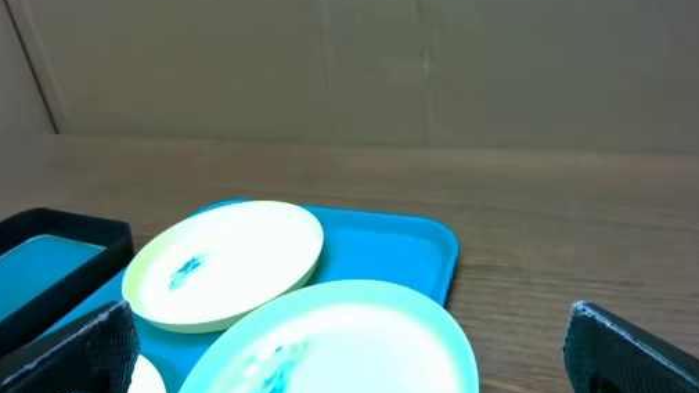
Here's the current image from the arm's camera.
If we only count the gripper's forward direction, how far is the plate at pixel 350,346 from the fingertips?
16 cm

